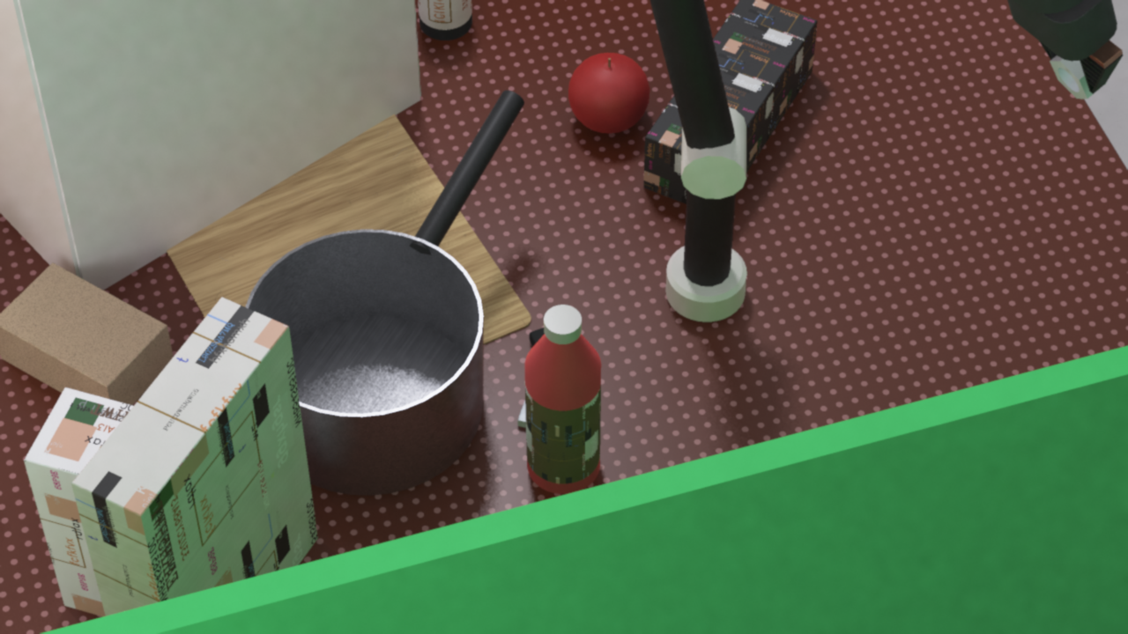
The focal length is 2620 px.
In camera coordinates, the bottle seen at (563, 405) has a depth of 211 cm.
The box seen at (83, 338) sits 225 cm from the camera.
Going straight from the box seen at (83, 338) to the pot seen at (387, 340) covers 26 cm.
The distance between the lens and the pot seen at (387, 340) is 231 cm.
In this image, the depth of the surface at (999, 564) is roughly 171 cm.
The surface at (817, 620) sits 169 cm from the camera.
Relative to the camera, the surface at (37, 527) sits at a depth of 219 cm.
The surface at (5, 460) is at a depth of 223 cm.
